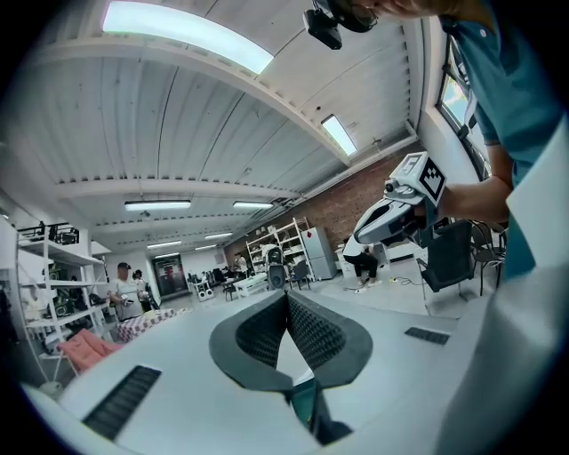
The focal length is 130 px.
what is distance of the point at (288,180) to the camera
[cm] The point at (288,180) sits about 505.9 cm away.
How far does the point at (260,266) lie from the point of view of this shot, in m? Approximately 7.264 m.
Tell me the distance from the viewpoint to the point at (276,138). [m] Looks like 2.767 m.
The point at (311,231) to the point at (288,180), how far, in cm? The distance is about 224.2 cm.
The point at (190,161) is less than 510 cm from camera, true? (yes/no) Yes
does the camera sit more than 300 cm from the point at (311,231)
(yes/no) Yes
